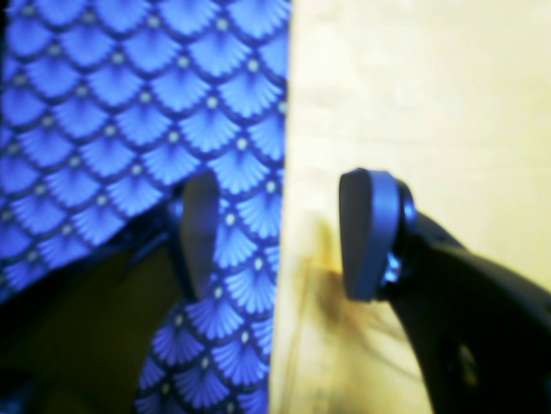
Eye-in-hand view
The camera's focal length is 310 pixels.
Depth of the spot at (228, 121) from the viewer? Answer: Approx. 16.6 centimeters
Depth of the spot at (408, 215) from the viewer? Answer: Approx. 8.2 centimeters
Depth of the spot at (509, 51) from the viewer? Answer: Approx. 13.4 centimeters
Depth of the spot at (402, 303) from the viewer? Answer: Approx. 8.8 centimeters
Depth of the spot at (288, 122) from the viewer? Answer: Approx. 15.4 centimeters
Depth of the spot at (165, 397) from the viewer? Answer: Approx. 17.8 centimeters
